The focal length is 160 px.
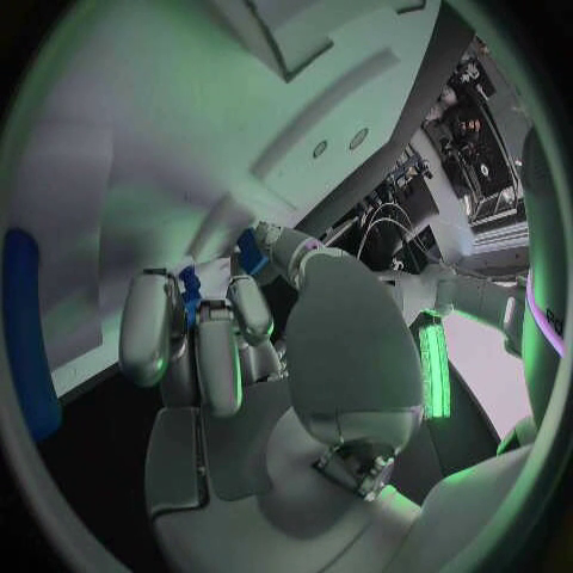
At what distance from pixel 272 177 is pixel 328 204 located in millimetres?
215

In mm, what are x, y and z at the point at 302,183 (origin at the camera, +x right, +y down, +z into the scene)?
(18, -71, 127)

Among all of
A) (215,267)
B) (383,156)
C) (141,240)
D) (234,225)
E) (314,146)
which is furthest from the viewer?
(383,156)

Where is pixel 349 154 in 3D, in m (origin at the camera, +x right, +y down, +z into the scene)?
(0.066, -0.105, 0.131)

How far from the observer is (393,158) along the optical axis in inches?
11.06

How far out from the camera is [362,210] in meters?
1.16

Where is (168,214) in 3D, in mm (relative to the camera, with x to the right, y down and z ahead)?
(-57, -30, 67)

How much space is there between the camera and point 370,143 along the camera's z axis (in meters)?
0.14

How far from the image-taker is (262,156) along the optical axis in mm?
82

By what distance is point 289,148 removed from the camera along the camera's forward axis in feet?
0.26

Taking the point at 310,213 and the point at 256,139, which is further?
the point at 310,213

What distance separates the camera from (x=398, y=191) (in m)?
1.09

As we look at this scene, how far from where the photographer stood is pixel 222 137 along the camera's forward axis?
56 mm

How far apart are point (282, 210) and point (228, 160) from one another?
95 mm

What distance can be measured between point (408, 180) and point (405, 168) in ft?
0.64

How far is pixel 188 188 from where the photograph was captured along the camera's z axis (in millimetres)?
65

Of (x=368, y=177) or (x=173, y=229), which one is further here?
(x=368, y=177)

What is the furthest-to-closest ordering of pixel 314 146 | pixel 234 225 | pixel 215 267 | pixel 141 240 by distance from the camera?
pixel 215 267
pixel 234 225
pixel 314 146
pixel 141 240

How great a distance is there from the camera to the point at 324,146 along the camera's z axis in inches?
3.73

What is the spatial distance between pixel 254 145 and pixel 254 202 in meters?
0.04

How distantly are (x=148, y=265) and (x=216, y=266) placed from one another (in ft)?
0.29

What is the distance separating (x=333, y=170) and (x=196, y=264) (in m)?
0.15

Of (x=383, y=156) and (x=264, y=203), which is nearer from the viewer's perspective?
(x=264, y=203)
